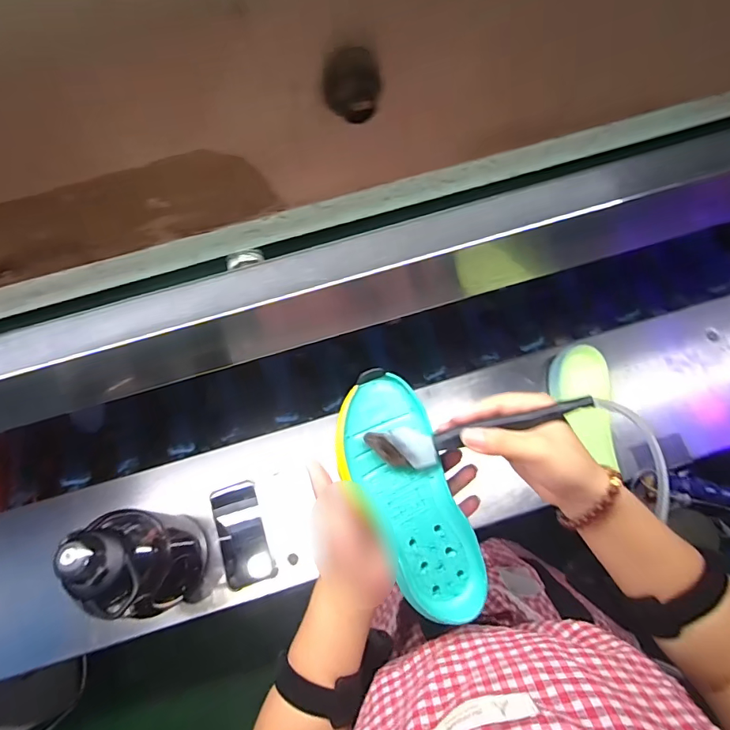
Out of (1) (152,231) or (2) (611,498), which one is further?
(2) (611,498)

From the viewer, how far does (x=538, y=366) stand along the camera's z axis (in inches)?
31.11

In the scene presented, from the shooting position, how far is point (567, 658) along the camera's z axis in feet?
0.991

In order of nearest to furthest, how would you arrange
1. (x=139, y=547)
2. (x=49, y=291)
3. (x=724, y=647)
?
(x=724, y=647)
(x=49, y=291)
(x=139, y=547)

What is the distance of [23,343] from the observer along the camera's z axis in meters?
0.373

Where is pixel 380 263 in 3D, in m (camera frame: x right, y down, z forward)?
(0.013, -0.083, 0.374)

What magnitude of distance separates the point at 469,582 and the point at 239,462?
1.619 feet

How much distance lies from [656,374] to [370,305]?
0.519 metres

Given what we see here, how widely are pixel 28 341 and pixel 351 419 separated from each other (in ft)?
0.897

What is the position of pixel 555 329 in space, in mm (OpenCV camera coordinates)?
(385, -71, 921)

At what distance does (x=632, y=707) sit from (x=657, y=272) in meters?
0.880

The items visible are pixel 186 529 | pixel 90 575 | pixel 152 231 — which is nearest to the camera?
pixel 152 231

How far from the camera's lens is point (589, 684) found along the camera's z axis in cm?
27.2

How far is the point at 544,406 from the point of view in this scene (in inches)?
13.69

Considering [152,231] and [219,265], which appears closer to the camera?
[152,231]

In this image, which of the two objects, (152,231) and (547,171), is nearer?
(152,231)

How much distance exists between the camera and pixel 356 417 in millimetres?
367

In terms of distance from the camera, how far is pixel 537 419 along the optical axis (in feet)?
1.128

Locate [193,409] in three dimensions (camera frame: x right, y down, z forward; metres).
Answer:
(-0.319, 0.083, 0.852)

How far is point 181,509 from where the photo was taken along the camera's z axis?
0.718 meters

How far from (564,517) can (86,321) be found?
42.2 cm

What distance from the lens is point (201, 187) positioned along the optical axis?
0.389 feet

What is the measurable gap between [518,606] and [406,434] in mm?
273
